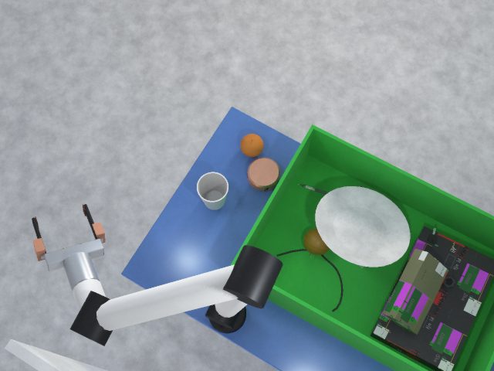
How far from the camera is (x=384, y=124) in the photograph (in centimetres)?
265.1

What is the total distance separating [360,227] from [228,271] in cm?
60.5

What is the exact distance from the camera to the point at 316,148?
168.9cm

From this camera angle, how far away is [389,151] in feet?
8.565

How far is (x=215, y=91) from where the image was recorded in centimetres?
270.0

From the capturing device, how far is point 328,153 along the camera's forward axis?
1.677m

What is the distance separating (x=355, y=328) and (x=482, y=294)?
313mm

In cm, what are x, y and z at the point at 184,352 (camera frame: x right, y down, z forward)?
(-22.3, 59.7, 235.4)

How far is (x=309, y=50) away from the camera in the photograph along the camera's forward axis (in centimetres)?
276.3

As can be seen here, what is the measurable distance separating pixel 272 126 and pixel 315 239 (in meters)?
1.108

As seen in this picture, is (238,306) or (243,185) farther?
(243,185)

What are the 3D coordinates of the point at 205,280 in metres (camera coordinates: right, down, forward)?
(-0.067, 0.154, 1.061)

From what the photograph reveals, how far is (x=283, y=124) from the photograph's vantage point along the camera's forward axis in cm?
265.0

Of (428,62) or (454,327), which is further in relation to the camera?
(428,62)

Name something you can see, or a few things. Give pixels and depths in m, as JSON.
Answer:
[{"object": "cup", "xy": [213, 190], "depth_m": 1.718}, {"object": "box", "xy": [415, 291], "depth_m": 1.488}]

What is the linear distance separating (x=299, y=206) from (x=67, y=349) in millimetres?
1149

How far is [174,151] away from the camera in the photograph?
2.611 m

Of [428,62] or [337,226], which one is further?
[428,62]
